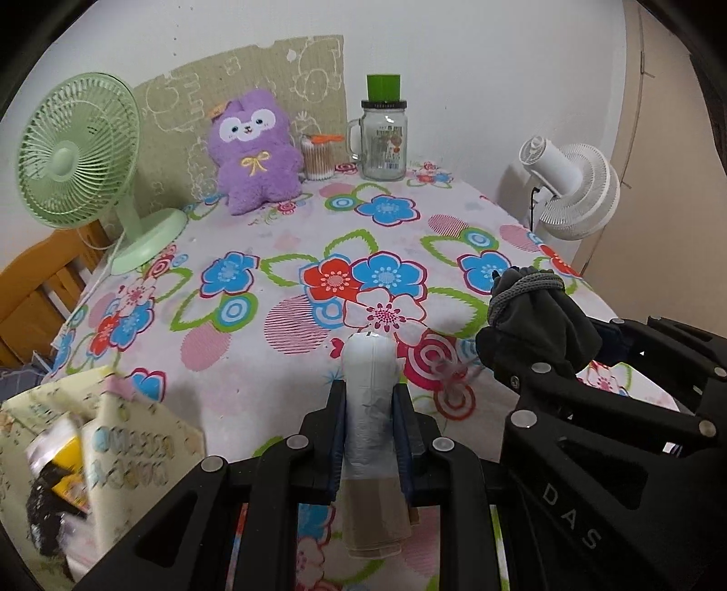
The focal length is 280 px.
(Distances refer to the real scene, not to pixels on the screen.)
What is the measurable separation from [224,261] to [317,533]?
0.299 m

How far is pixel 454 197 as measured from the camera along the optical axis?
392 mm

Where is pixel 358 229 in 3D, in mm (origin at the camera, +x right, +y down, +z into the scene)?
(-9, -107, 329)

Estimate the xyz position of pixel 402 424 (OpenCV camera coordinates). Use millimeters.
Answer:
(12, 37, 90)

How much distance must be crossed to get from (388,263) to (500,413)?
18.0 cm

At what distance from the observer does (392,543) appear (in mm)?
80

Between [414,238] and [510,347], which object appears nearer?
[510,347]

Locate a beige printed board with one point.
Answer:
(272, 77)

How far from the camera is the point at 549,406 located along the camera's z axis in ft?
0.215

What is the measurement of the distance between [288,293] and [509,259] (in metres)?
0.244

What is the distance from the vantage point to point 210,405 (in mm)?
183

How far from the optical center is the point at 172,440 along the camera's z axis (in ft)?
0.394

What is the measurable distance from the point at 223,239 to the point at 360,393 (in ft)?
1.079

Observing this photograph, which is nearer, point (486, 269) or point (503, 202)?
point (486, 269)

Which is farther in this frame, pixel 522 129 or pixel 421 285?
pixel 522 129

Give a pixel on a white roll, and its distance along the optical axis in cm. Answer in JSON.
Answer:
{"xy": [369, 387], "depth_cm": 11.1}

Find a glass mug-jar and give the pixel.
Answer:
(384, 136)

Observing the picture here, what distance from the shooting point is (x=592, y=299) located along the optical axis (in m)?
0.244

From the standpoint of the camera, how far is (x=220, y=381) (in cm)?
19.7

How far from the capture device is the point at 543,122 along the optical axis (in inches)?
21.24
